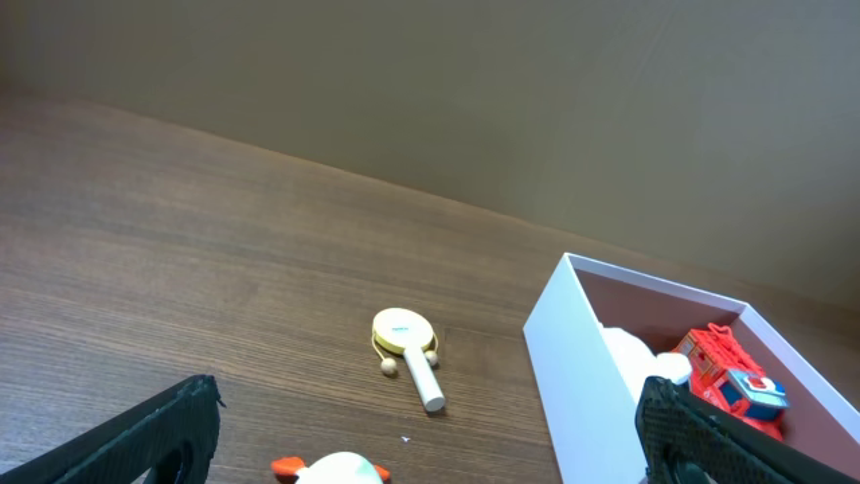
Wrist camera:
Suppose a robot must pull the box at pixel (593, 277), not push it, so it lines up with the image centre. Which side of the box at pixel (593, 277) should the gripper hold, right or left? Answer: left
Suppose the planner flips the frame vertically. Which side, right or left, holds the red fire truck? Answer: right
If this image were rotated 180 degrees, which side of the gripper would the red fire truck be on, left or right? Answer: left
